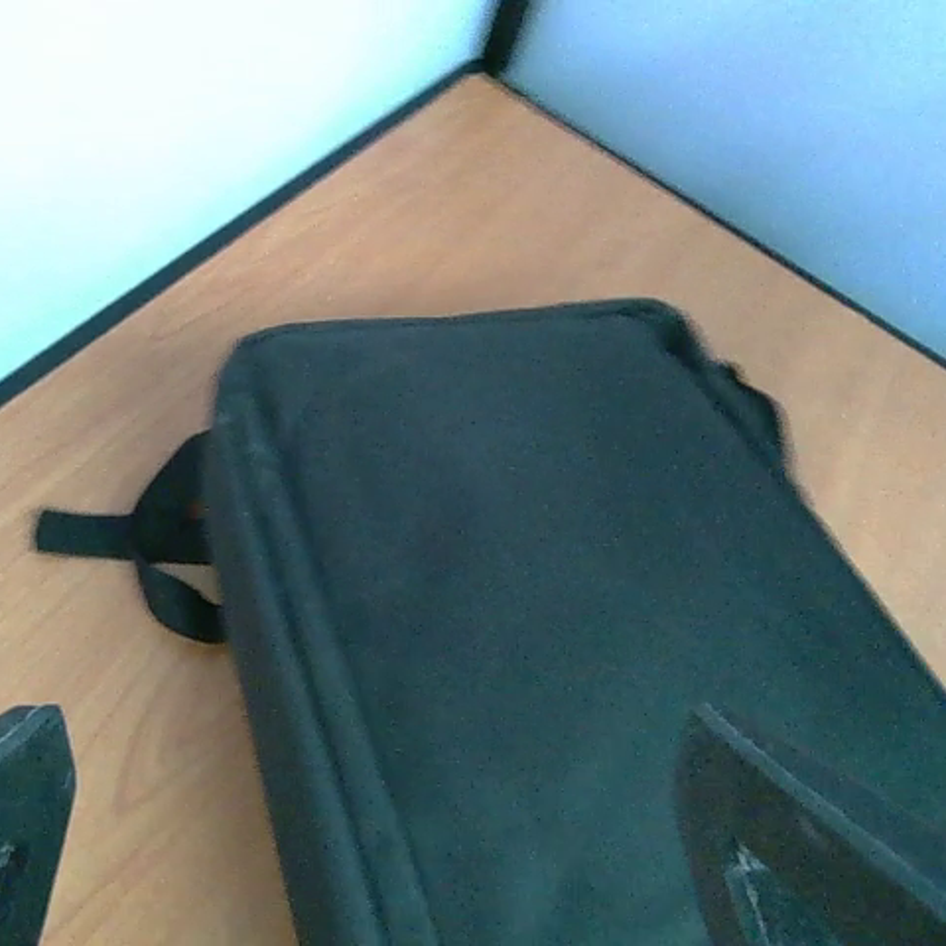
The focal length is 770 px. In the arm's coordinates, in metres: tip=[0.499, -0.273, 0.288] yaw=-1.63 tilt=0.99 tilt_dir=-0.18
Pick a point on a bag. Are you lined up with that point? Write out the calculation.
Bag: at (513, 540)
Where the gripper would land if lowered straight down: (250, 885)
Offset right in the picture: about 0.097 m
Offset up in the picture: about 0.128 m
Picture right, in the arm's axes = (cos(yaw), sin(yaw)) = (cos(-1.63), sin(-1.63)) = (-0.059, -0.998)
Picture up, in the arm's axes = (-sin(yaw), cos(yaw)) = (0.998, -0.059)
Move = offset right * picture right + offset up * picture up = 0.097 * (-0.059, -0.998) + 0.128 * (0.998, -0.059) = (0.122, -0.104) m
New position = tip + move = (0.499, -0.273) + (0.122, -0.104) = (0.621, -0.377) m
Length of the move = sqrt(0.122^2 + (-0.104)^2) = 0.160 m
Lined up (within 0.02 m)? 0.160 >= 0.02, so no
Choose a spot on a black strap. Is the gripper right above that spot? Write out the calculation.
Black strap: at (162, 531)
Where the gripper would land if lowered straight down: (250, 885)
Offset right in the picture: about -0.057 m
Offset up in the picture: about 0.157 m
Picture right, in the arm's axes = (cos(yaw), sin(yaw)) = (cos(-1.63), sin(-1.63)) = (-0.059, -0.998)
Picture up, in the arm's axes = (-sin(yaw), cos(yaw)) = (0.998, -0.059)
Move = offset right * picture right + offset up * picture up = -0.057 * (-0.059, -0.998) + 0.157 * (0.998, -0.059) = (0.160, 0.048) m
New position = tip + move = (0.499, -0.273) + (0.160, 0.048) = (0.659, -0.225) m
Length of the move = sqrt(0.160^2 + 0.048^2) = 0.167 m
Lined up (within 0.02 m)? 0.167 >= 0.02, so no
